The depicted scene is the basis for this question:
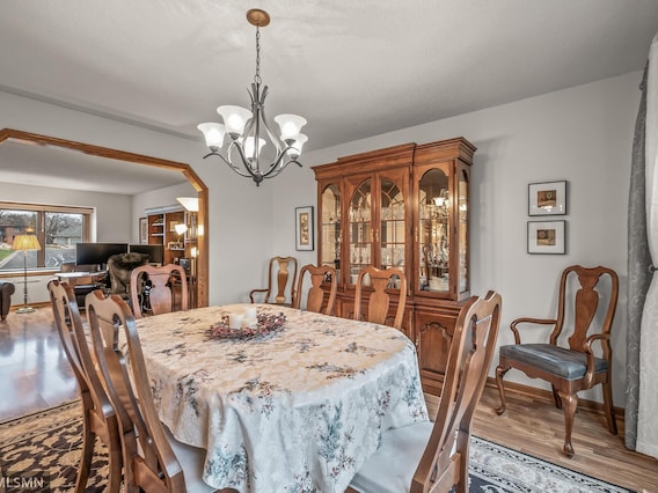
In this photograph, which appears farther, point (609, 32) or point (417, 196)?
point (417, 196)

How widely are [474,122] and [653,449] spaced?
270 centimetres

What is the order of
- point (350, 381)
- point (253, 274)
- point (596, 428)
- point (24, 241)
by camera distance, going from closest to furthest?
1. point (350, 381)
2. point (596, 428)
3. point (253, 274)
4. point (24, 241)

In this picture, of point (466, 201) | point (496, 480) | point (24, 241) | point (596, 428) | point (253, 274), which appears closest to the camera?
point (496, 480)

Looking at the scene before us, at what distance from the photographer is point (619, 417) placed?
2.39 m

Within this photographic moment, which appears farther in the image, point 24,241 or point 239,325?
point 24,241

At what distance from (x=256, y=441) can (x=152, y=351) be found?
802mm

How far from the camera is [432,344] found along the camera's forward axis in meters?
2.91

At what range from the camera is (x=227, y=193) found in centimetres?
416

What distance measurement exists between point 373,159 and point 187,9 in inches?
75.4

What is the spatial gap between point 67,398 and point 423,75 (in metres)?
3.91

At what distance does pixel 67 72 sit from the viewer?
2401 mm

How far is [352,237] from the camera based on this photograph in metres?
3.47

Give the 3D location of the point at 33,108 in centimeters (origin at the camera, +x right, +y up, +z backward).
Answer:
(-243, 114, -281)

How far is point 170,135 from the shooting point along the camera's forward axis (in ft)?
12.0

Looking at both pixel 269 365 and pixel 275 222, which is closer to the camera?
pixel 269 365

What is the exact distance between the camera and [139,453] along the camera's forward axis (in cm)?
139

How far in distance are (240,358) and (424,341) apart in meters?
1.99

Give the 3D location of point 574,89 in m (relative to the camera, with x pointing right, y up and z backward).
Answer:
(1.97, 1.26, -2.60)

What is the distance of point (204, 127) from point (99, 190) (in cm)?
721

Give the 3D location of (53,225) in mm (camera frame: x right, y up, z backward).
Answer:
(-6081, 476, -7560)

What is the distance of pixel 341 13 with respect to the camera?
5.82ft

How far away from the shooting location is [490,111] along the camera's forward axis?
2994mm
